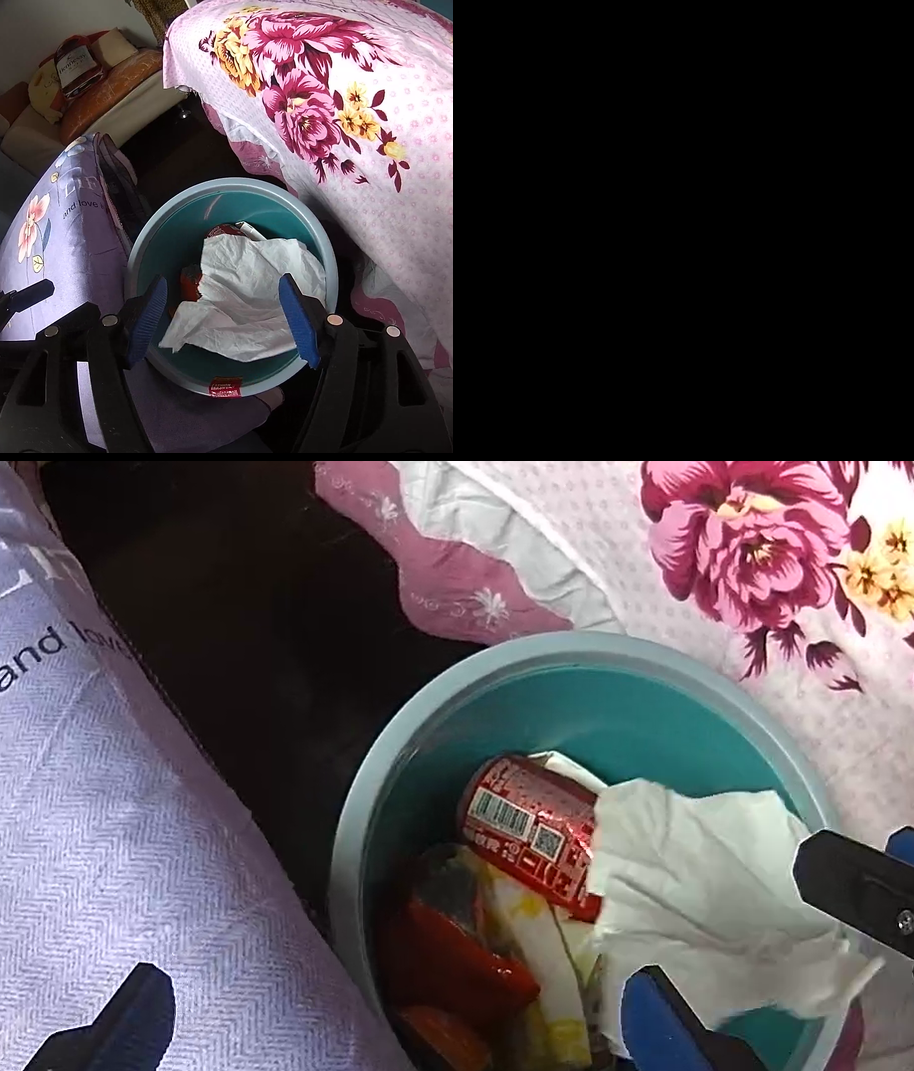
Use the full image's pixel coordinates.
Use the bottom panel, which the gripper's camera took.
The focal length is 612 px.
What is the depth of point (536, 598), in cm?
45.8
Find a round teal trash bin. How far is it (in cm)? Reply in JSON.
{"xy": [370, 803], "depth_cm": 22.3}
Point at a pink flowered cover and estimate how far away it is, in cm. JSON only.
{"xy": [760, 493], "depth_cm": 23.9}
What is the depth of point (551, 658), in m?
0.256
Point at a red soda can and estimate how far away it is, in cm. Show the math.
Position in the image: (527, 826)
Endpoints: (513, 879), (577, 783)
Size in pixels = √((577 - 513)² + (879 - 783)²) = 115 px
Actual size ≈ 5.9 cm
Distance from the camera = focal length × actual size / size in pixels = 612 × 5.9 / 115 = 31.4 cm
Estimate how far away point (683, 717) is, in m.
0.277
